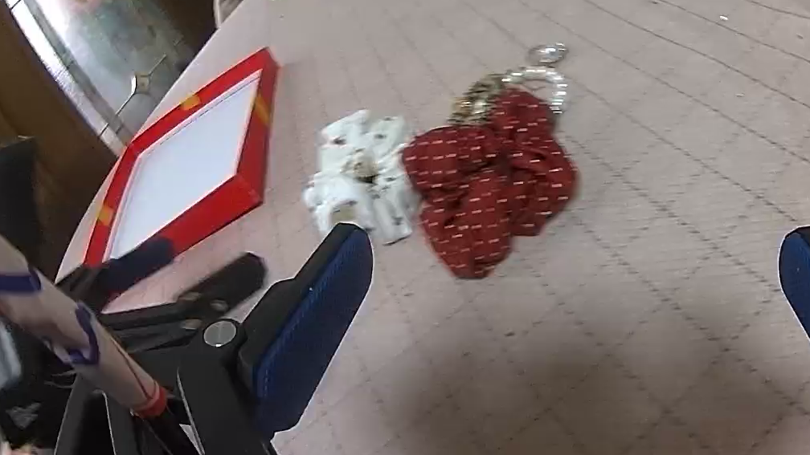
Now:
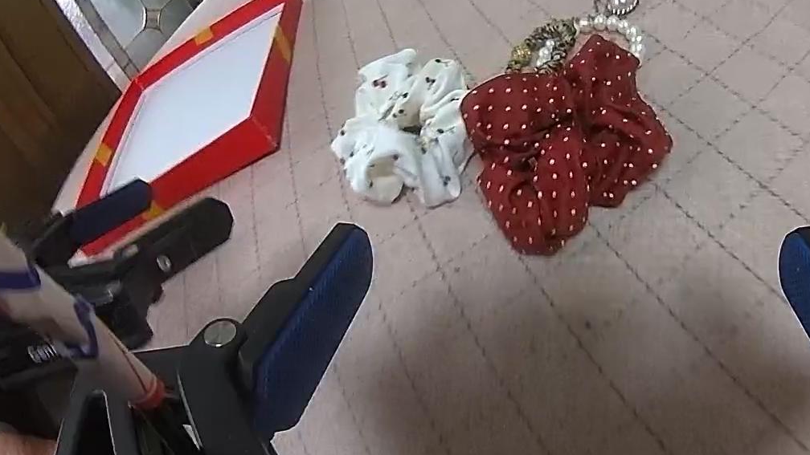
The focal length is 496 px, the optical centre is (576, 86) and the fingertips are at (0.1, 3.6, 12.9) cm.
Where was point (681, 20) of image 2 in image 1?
[603, 64]
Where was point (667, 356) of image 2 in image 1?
[576, 359]
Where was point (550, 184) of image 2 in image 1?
[474, 218]
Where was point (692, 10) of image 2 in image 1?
[613, 53]
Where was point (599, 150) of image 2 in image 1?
[515, 187]
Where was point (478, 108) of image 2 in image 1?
[414, 158]
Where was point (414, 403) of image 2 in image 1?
[379, 415]
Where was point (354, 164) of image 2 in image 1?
[321, 212]
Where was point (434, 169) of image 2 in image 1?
[386, 212]
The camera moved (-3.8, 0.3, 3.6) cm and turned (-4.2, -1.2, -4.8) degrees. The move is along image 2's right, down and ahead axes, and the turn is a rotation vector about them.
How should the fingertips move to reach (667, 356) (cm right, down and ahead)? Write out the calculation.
Match in image 1: (576, 359)
Lens distortion: too large to triangulate
Depth by eye ~ 15.6 cm
Right of the camera ~ 3.3 cm
Down from the camera ~ 9.7 cm
From the fingertips = (right, down, depth) - fingertips = (3.3, 9.7, 15.6) - (0.1, 3.6, 12.9) = (3.2, 6.1, 2.7) cm
Is that point where the fingertips would close? no
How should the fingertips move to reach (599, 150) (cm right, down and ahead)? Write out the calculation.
Match in image 1: (515, 187)
Lens distortion: small
Without the rotation = (515, 187) rotated by (4.2, 1.2, 4.8) degrees = (520, 145)
Shift in x = 520 - 599 = -79 px
Pixels from centre = 520 - 576 = -56 px
Depth = (focal length * move right - pixels from centre * move ahead) / shift = (496 * (-3.8) - (-56) * 3.6) / (-79) = (-1884.8 - (-201.6)) / (-79) = -1683.2 / (-79) = 21.3 cm
Right of the camera = (x - centre x) * depth / focal length = (599 - 576) * 21.3 / 496 = 1.0 cm
Down from the camera = (y - centre y) * depth / focal length = (150 - 86) * 21.3 / 496 = 2.7 cm
From the fingertips = (right, down, depth) - fingertips = (1.0, 2.7, 21.3) - (0.1, 3.6, 12.9) = (0.9, -0.9, 8.4) cm
Is that point where the fingertips would close? no
